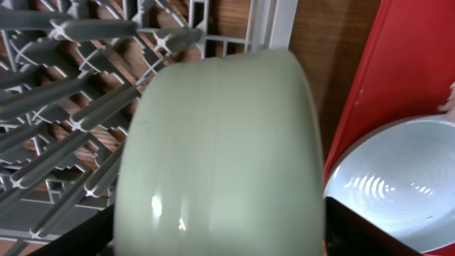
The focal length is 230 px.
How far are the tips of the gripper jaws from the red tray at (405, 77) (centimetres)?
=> Around 21.1 cm.
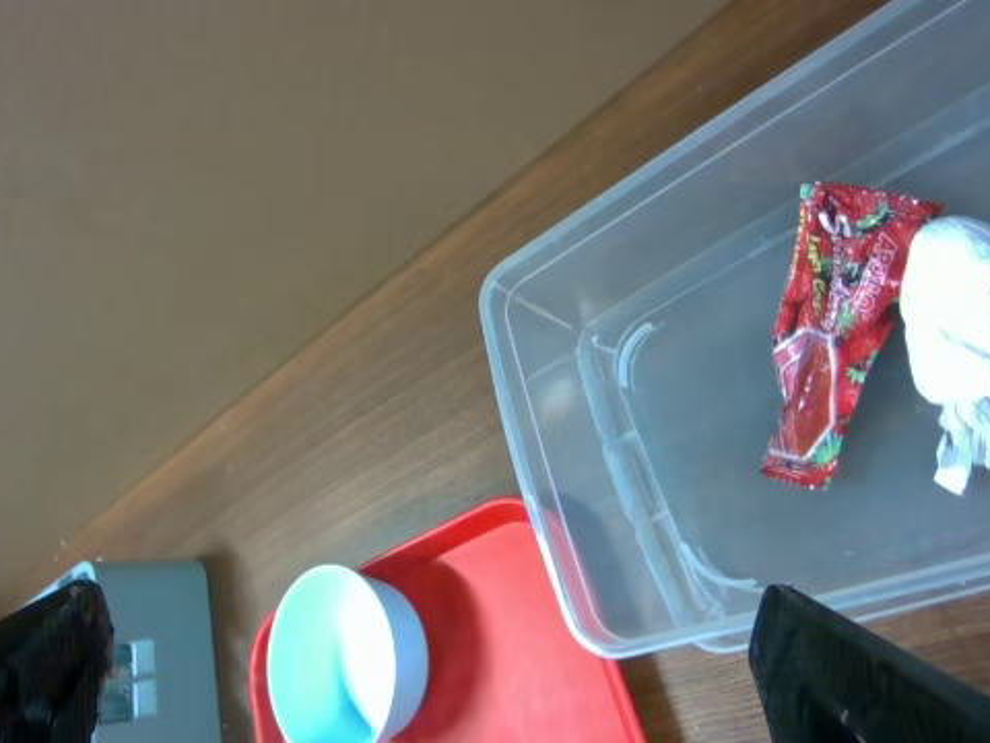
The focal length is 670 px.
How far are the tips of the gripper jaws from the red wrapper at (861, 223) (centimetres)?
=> Around 29.4 cm.
